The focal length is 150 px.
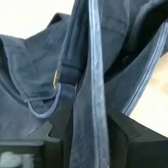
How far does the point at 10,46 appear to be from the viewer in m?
0.160

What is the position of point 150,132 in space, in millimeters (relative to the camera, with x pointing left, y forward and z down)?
(-28, 66, 21)

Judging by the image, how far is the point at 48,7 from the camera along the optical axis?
0.903 ft

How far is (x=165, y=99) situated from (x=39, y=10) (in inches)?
10.51

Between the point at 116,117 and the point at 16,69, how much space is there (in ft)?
0.398

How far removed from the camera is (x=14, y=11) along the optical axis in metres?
0.306

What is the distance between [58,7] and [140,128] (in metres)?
0.262

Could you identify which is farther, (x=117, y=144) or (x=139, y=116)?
(x=139, y=116)

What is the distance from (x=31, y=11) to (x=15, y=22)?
49 millimetres

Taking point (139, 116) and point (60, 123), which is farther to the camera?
point (139, 116)

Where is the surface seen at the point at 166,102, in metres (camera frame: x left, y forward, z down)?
(-0.122, 0.234, 0.028)

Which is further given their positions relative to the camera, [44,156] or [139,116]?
[139,116]

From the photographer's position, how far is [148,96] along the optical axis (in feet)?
0.792

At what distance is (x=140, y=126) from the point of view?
0.234ft

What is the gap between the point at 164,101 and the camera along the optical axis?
0.769 ft

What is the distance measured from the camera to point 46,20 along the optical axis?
282 mm

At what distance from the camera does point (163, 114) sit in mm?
239

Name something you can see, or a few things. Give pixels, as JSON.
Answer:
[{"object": "hat", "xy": [19, 94]}]
